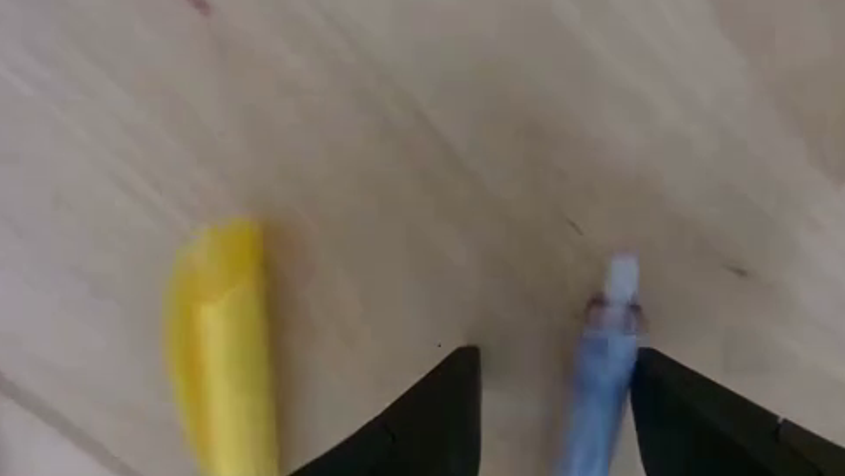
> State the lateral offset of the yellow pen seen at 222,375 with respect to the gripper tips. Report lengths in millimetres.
The lateral offset of the yellow pen seen at 222,375 from the gripper fingertips is 62 millimetres left.
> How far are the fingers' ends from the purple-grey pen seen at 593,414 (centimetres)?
The purple-grey pen seen at 593,414 is located 1.2 centimetres from the end effector's fingertips.
